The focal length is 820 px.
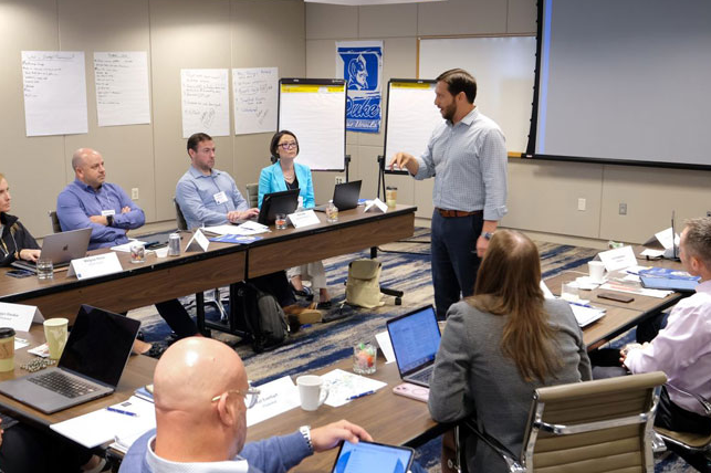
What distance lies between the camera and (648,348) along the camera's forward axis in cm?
309

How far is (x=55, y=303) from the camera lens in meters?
4.00

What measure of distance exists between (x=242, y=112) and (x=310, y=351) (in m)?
4.99

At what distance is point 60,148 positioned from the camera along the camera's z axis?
795 centimetres

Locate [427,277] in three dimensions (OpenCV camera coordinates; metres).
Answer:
(0.61, 0.36, 7.07)

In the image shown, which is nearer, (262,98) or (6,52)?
(6,52)

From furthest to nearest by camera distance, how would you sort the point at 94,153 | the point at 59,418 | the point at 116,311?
the point at 94,153
the point at 116,311
the point at 59,418

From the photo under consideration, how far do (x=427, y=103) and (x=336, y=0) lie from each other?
4.38m

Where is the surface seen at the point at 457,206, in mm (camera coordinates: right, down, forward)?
(593, -178, 4828)

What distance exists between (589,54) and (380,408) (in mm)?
6344

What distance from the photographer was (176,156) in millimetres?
9005

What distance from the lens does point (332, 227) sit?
18.5 feet

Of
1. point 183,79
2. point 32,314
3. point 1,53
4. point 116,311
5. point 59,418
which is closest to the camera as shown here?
point 59,418

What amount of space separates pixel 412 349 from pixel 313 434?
796 mm

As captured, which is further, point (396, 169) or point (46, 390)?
point (396, 169)

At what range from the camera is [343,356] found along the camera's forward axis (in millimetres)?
5023

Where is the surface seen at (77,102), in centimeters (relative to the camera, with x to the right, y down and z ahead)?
(-277, -134, 803)

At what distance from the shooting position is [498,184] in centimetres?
468

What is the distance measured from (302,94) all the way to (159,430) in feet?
23.0

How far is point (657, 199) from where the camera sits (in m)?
7.98

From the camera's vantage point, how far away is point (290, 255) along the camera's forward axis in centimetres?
535

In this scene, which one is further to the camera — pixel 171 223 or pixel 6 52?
pixel 171 223

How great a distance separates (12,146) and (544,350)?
21.4ft
